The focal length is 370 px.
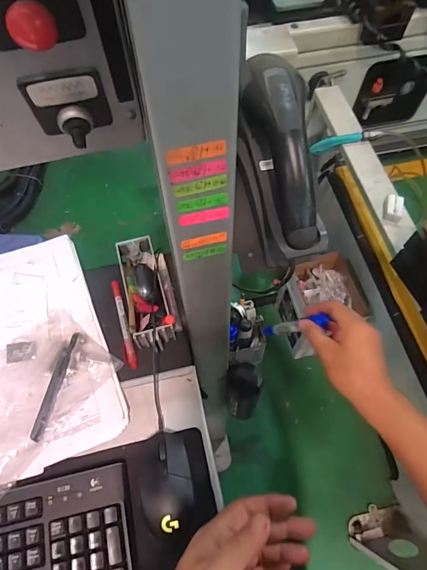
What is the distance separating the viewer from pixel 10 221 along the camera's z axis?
1.901 meters

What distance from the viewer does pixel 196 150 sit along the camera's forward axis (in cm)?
26.5

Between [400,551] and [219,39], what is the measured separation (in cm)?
161.1

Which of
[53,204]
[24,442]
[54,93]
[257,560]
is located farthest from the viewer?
[53,204]

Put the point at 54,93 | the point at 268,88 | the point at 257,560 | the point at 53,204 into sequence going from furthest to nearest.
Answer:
1. the point at 53,204
2. the point at 257,560
3. the point at 268,88
4. the point at 54,93

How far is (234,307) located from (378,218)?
56.0 cm

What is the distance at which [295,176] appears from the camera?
13.29 inches

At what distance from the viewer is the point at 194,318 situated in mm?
483

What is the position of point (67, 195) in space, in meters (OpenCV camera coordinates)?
(-0.774, -0.473, 1.972)

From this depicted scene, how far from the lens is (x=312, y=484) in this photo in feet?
4.585

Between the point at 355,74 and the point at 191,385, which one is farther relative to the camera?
the point at 355,74

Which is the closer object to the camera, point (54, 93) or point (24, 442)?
point (54, 93)

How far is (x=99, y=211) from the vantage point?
6.610ft

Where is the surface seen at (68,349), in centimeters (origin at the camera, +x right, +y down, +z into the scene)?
(-18.7, 8.3, 48.0)

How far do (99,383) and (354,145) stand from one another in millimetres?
1012

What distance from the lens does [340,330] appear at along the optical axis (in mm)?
461

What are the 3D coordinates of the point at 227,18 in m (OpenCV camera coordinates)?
(0.007, -0.144, 0.201)

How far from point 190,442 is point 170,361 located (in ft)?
0.360

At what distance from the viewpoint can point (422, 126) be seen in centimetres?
174.0

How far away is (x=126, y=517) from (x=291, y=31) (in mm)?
1409

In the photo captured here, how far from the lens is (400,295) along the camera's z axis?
41.11 inches

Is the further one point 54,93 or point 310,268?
point 310,268

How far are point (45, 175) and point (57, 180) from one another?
4.51 inches
